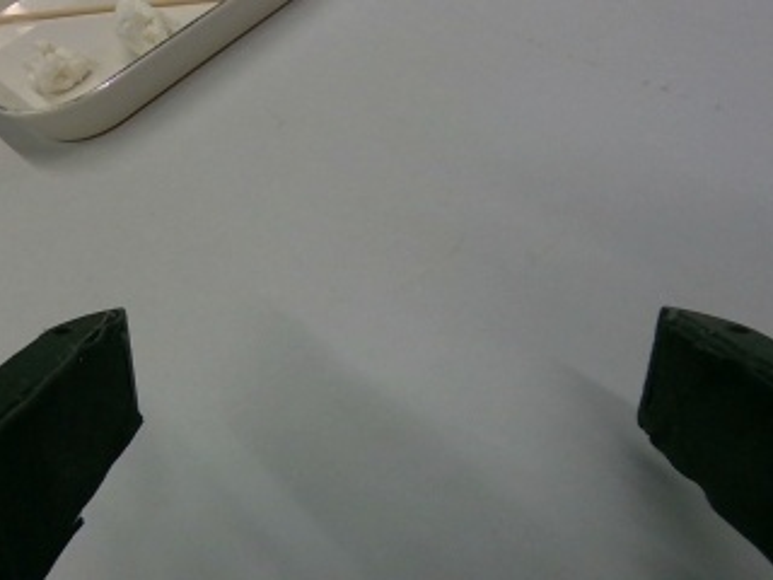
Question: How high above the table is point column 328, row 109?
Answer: around 0.0 cm

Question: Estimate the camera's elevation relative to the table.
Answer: around 10.9 cm

